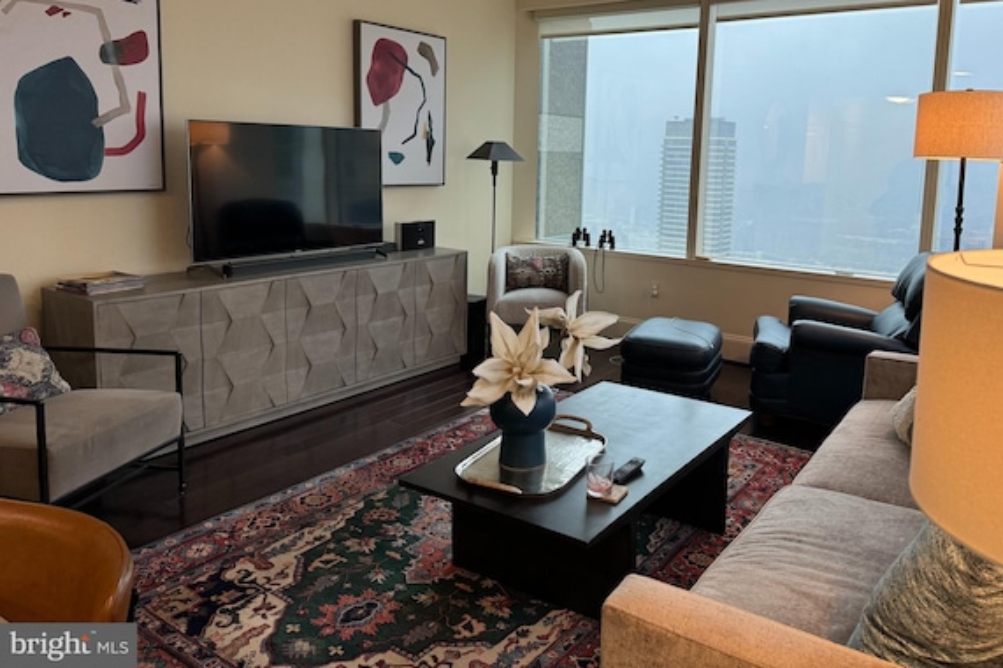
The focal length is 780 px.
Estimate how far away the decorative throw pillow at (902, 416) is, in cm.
264.5
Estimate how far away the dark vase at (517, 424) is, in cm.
244.3
